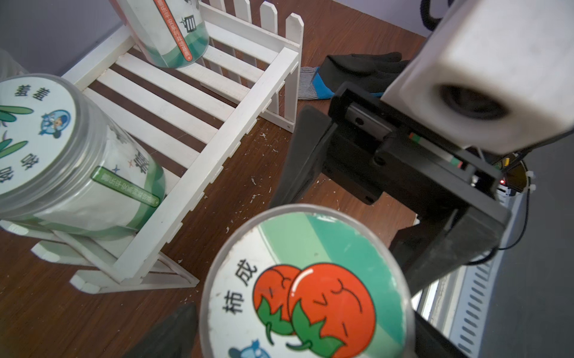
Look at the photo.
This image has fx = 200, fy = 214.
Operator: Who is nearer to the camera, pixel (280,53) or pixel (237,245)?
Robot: pixel (237,245)
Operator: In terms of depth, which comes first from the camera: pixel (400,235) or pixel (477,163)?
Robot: pixel (477,163)
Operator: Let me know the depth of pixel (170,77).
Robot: approximately 24.2 cm
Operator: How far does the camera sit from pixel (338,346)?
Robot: approximately 6.5 cm
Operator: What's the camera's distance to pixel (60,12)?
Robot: approximately 40.2 cm
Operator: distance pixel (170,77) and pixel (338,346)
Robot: approximately 29.6 cm
